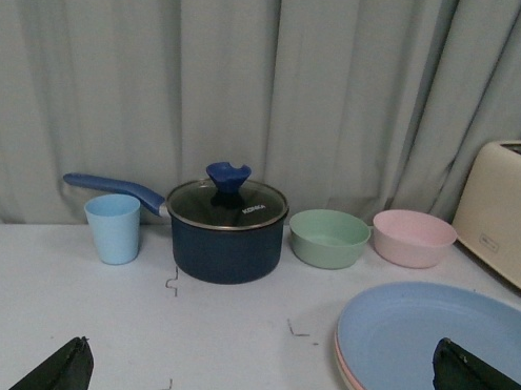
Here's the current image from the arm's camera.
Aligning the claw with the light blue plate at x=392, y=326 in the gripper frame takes 0.19 m right and 0.24 m down.
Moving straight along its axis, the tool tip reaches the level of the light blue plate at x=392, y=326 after 0.30 m.
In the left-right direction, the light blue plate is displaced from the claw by 0.19 m right.
